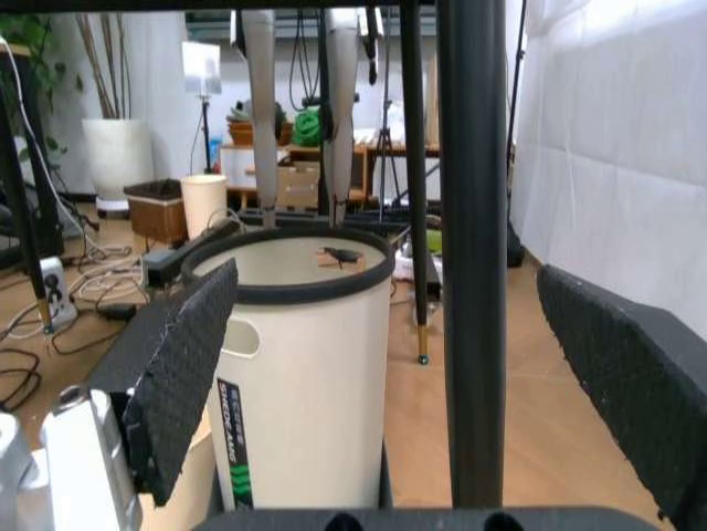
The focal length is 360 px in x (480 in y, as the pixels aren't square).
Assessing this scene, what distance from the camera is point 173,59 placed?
100.20 inches

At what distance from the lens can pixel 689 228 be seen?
2.584 feet

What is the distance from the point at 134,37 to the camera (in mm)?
2569

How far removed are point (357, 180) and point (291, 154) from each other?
429 millimetres

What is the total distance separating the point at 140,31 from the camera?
255.2cm

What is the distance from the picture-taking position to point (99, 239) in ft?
6.757

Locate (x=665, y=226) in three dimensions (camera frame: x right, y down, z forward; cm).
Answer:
(76.7, -6.5, 85.9)

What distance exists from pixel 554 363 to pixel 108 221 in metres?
2.610

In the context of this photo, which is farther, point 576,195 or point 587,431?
point 576,195

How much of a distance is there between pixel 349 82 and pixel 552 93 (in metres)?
0.983

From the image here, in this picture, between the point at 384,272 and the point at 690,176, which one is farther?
the point at 690,176

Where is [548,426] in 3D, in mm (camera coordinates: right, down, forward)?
(469, 289, 835)

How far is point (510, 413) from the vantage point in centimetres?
87.1

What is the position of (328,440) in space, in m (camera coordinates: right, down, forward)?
(-0.020, 0.124, 0.331)

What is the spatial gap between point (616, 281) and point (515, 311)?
13.86 inches

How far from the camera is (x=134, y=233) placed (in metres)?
2.146

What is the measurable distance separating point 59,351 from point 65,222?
4.473 ft

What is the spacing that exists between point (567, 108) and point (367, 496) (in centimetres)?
144.5

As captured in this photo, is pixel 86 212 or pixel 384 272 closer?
pixel 384 272

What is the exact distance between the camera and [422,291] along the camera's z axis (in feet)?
3.226

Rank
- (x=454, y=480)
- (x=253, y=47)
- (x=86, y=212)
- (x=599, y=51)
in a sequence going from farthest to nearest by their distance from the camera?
(x=86, y=212) → (x=599, y=51) → (x=253, y=47) → (x=454, y=480)

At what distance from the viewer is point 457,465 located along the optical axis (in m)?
0.296

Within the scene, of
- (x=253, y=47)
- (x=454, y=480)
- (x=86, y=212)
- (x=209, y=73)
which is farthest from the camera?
(x=86, y=212)
